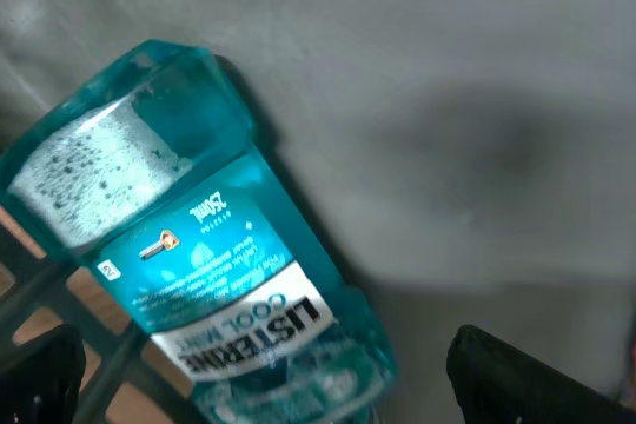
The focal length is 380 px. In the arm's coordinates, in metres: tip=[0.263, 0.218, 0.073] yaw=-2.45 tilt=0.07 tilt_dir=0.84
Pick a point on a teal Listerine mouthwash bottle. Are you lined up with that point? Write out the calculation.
Teal Listerine mouthwash bottle: at (201, 252)
Spot straight below the gripper: (265, 286)
Gap right in the picture ≈ -0.019 m
Gap up in the picture ≈ 0.012 m
Picture right, in the arm's axes = (cos(yaw), sin(yaw)) = (cos(-2.45), sin(-2.45)) = (-0.770, -0.638)
Picture up, in the arm's axes = (-sin(yaw), cos(yaw)) = (0.638, -0.770)
Move = gap right × picture right + gap up × picture up = -0.019 × (-0.770, -0.638) + 0.012 × (0.638, -0.770) = (0.022, 0.003) m
Goal = tip + move = (0.263, 0.218) + (0.022, 0.003) = (0.285, 0.221) m
Distance to move = √(0.022² + 0.003²) = 0.022 m
Lined up (within 0.02 m)? 0.022 ≥ 0.02, so no
